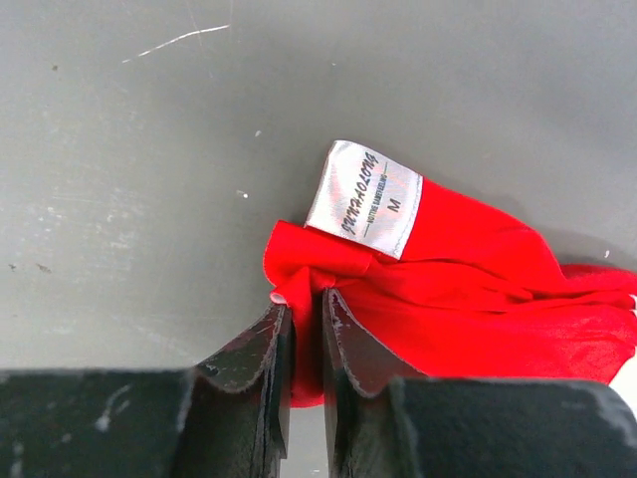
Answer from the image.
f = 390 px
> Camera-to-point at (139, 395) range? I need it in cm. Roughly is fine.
3 cm.
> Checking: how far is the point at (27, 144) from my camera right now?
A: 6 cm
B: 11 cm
B
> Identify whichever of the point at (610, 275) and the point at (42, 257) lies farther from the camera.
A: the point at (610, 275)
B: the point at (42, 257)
A
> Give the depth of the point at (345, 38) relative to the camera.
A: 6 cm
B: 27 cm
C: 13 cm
C
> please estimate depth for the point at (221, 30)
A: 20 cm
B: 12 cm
B
